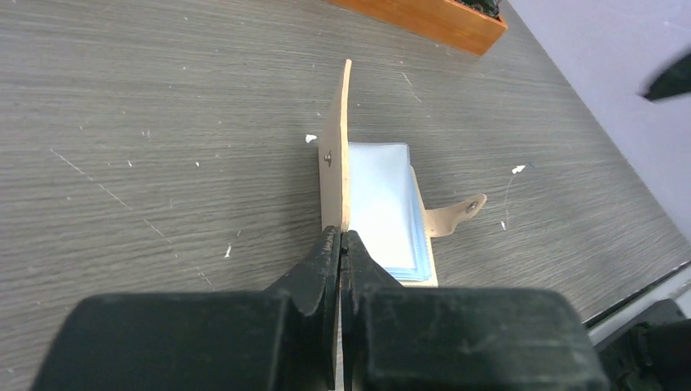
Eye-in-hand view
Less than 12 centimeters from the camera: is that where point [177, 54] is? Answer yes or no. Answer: No
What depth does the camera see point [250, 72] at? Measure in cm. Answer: Roughly 26.3 centimeters from the viewpoint.
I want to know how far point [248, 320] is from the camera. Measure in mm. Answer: Estimated at 33 millimeters.
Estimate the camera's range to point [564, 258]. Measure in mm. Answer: About 323 millimeters from the camera.
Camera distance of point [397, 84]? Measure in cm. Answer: 34.4 centimeters from the camera.
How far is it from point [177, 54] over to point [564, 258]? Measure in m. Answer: 0.364 meters or so.
